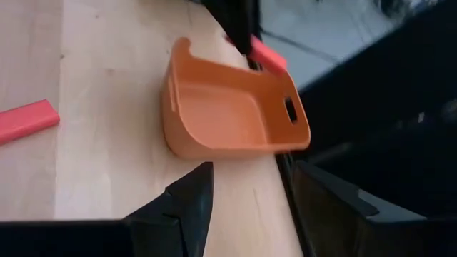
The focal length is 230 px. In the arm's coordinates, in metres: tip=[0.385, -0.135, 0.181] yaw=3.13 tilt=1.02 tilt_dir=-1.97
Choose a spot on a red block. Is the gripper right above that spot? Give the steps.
Red block: pixel (27, 118)
Where the gripper would land: (148, 223)
Error right in the picture ≈ -0.131 m
Error up in the picture ≈ 0.076 m
Picture right, in the arm's axes = (cos(yaw), sin(yaw)) = (cos(3.13), sin(3.13)) = (-1.000, 0.012)
Picture up, in the arm's axes = (-sin(yaw), cos(yaw)) = (-0.012, -1.000)
Move = error right · picture right + error up · picture up = -0.131 · (-1.000, 0.012) + 0.076 · (-0.012, -1.000) = (0.130, -0.078) m
New position = tip + move = (0.385, -0.135) + (0.130, -0.078) = (0.515, -0.213) m
Distance to move = √(0.130² + (-0.078)²) = 0.152 m
Lined up (within 0.02 m)? 0.152 ≥ 0.02, so no
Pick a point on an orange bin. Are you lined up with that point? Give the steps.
Orange bin: pixel (229, 120)
Where the gripper would land: (148, 223)
Error right in the picture ≈ 0.096 m
Error up in the picture ≈ 0.162 m
Picture right, in the arm's axes = (cos(yaw), sin(yaw)) = (cos(3.13), sin(3.13)) = (-1.000, 0.012)
Picture up, in the arm's axes = (-sin(yaw), cos(yaw)) = (-0.012, -1.000)
Move = error right · picture right + error up · picture up = 0.096 · (-1.000, 0.012) + 0.162 · (-0.012, -1.000) = (-0.098, -0.161) m
New position = tip + move = (0.385, -0.135) + (-0.098, -0.161) = (0.287, -0.296) m
Distance to move = √((-0.098)² + (-0.161)²) = 0.188 m
Lined up (within 0.02 m)? 0.188 ≥ 0.02, so no
